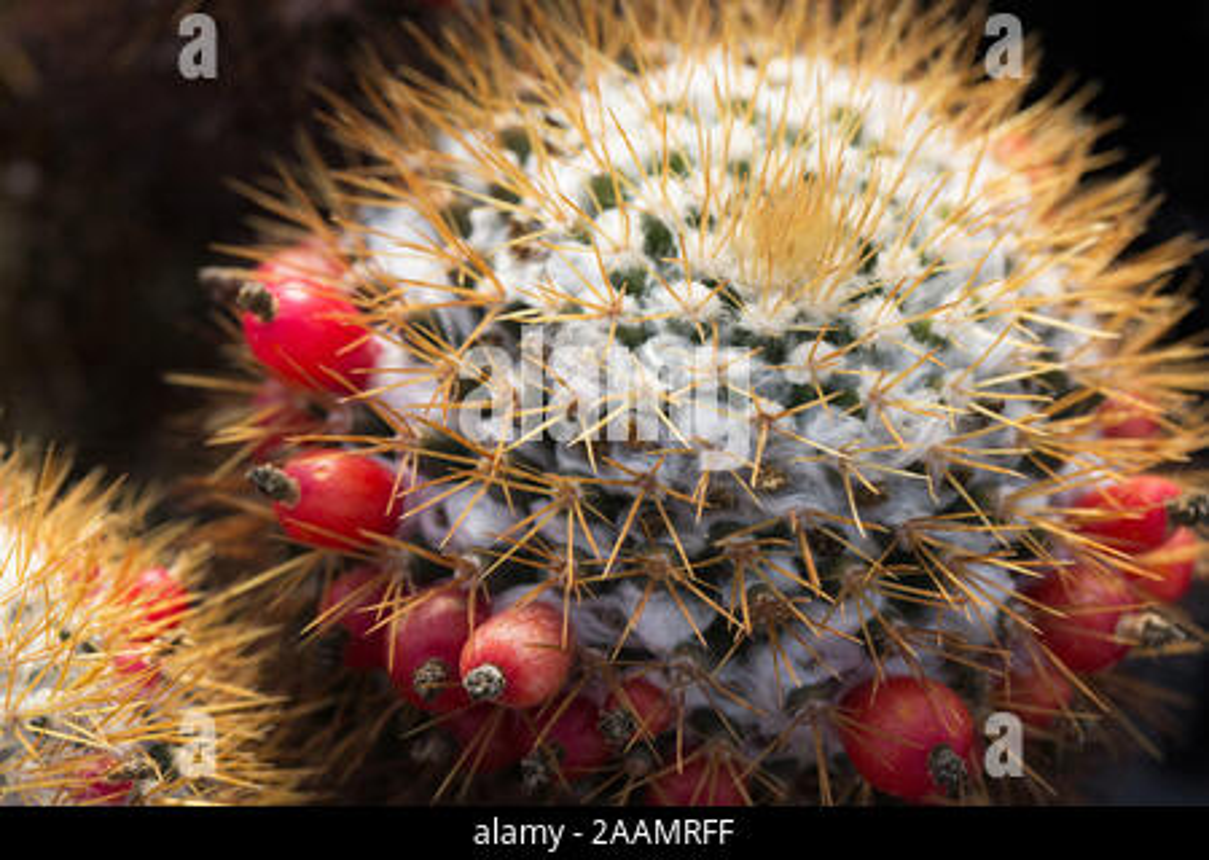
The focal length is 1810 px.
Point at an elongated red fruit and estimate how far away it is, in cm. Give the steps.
Pixel: (331, 498)
Edges: (248, 477), (401, 511)
Size in the image = √((401 − 248)² + (511 − 477)²) = 157 px
Physical size ≈ 1.3 cm
Depth = focal length × physical size / size in the image = 1810 × 1.3 / 157 = 15.0 cm
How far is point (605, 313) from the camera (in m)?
0.143
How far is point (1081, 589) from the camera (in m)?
0.153
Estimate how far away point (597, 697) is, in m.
0.150
